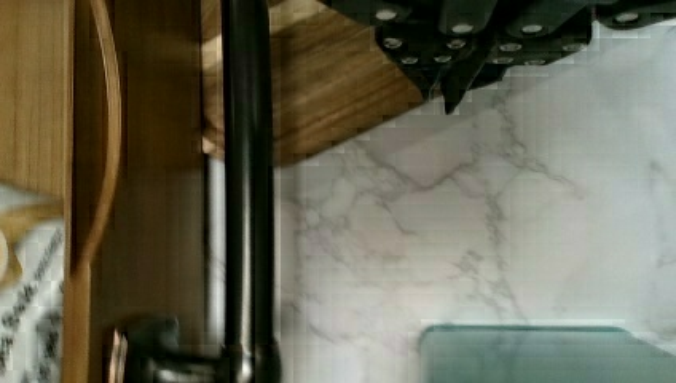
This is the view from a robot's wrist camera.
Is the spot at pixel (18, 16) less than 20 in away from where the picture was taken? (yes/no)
yes
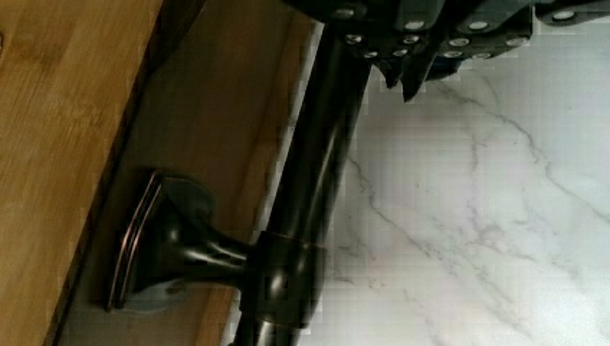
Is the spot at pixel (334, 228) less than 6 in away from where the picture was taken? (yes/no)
no
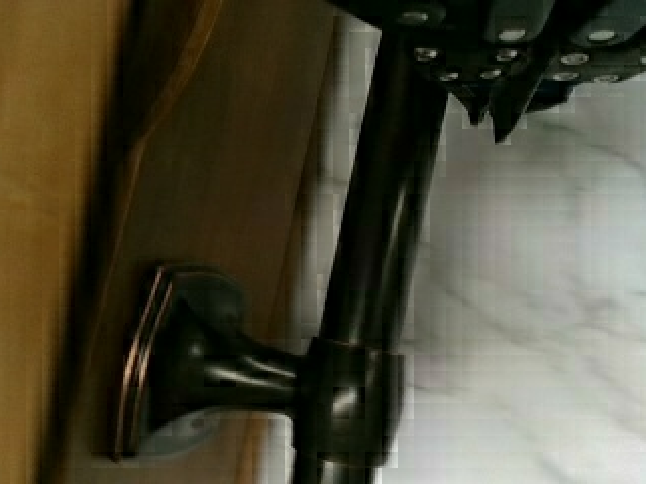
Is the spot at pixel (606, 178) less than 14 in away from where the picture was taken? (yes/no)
yes
